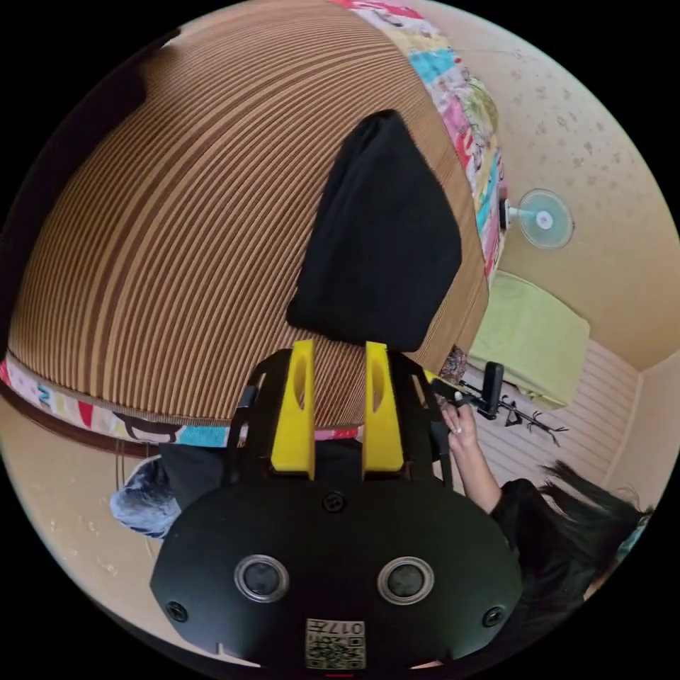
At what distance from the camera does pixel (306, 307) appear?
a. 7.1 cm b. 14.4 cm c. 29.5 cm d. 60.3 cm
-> c.
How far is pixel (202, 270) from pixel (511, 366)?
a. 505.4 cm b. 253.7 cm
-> b.
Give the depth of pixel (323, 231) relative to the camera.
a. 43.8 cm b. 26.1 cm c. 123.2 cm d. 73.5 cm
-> b.
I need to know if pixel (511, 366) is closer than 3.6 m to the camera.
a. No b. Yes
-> b.
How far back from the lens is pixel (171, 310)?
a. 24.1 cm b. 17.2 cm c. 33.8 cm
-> b.
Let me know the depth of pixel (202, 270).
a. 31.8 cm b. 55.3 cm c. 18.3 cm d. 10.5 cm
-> c.
